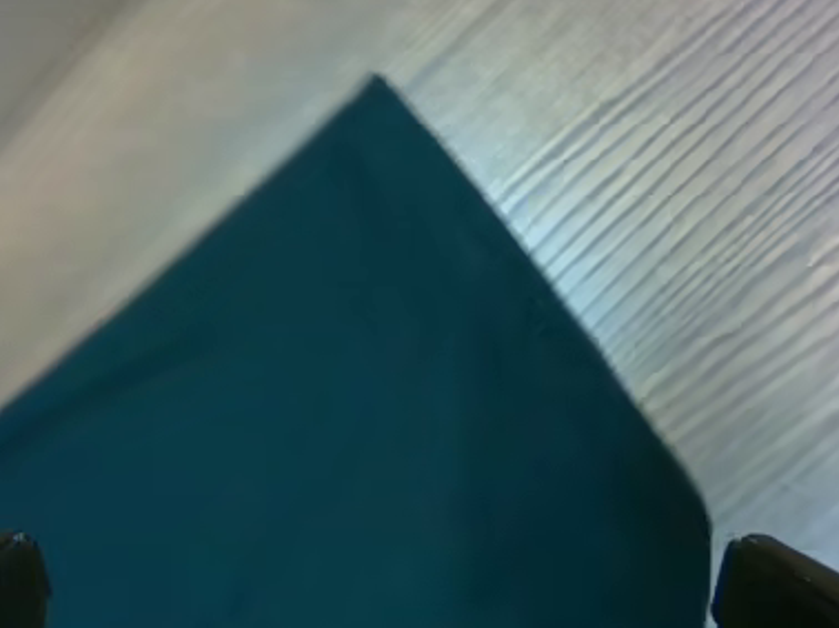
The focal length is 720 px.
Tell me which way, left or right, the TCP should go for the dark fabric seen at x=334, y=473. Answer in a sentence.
The dark fabric seen at x=334, y=473 is positioned to the gripper's left.
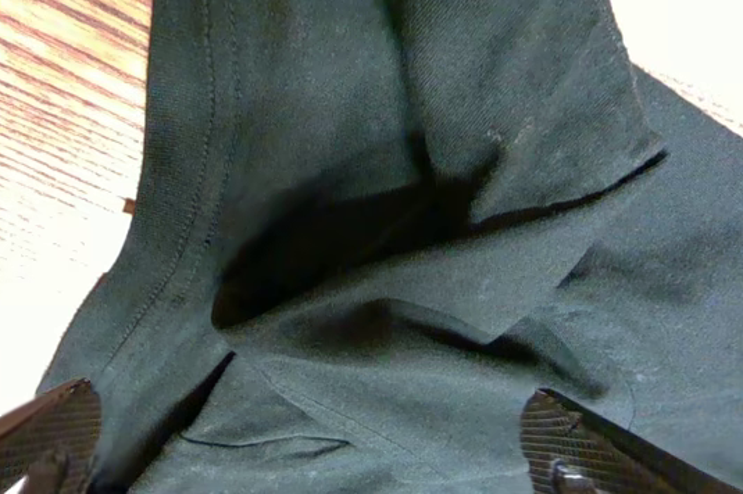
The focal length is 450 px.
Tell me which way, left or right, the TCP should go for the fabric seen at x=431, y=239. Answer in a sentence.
The fabric seen at x=431, y=239 is positioned to the gripper's right.
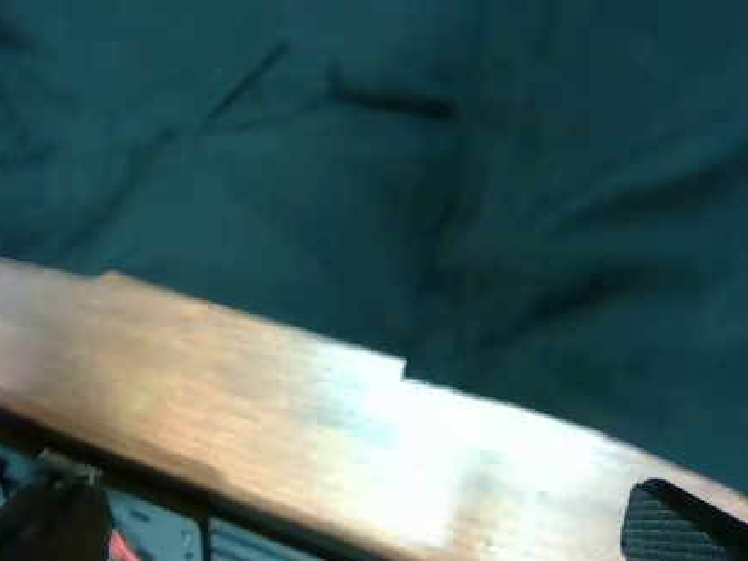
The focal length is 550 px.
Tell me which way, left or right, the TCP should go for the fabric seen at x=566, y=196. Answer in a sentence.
The fabric seen at x=566, y=196 is positioned to the gripper's right.
